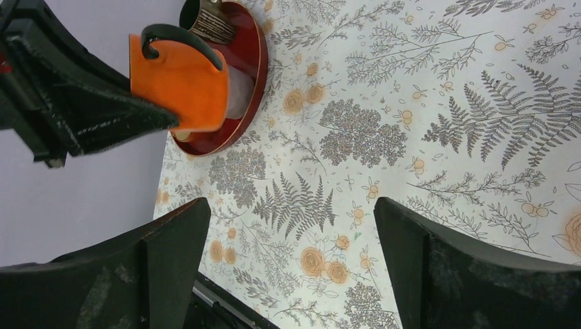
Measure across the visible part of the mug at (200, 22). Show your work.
Real size ≈ 9.0 cm
Edge pixels: (179, 22), (229, 22)
Size in the image = 229 - 179 = 50 px
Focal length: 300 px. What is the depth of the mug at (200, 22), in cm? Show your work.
Distance = focal length * real size / size in the image = 300 * 9.0 / 50 = 54.0 cm
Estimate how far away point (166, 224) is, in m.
0.10
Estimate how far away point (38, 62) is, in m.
0.18
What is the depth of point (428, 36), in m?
0.34
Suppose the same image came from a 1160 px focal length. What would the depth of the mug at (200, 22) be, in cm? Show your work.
Distance = focal length * real size / size in the image = 1160 * 9.0 / 50 = 208.8 cm
